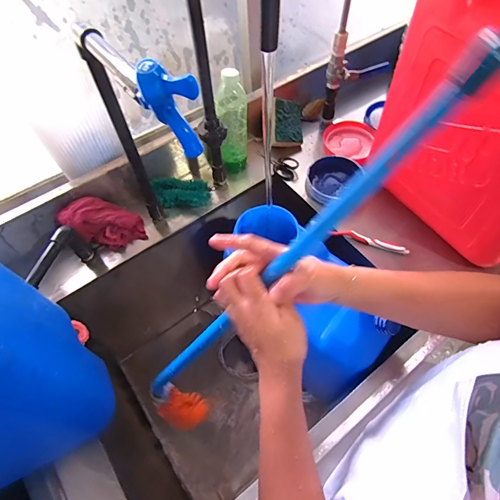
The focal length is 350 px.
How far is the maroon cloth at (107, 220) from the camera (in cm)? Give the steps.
Edge pixels: (63, 207), (147, 239)
Real size ≈ 16.7 cm
Size in pixels = √((147 - 63)² + (239 - 207)²) = 90 px
Depth = focal length × real size / size in pixels = 350 × 16.7 / 90 = 64.9 cm
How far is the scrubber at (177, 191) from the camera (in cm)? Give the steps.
Edge pixels: (154, 193), (210, 194)
Real size ≈ 11.3 cm
Size in pixels = √((210 - 154)² + (194 - 193)²) = 56 px
Depth = focal length × real size / size in pixels = 350 × 11.3 / 56 = 70.6 cm
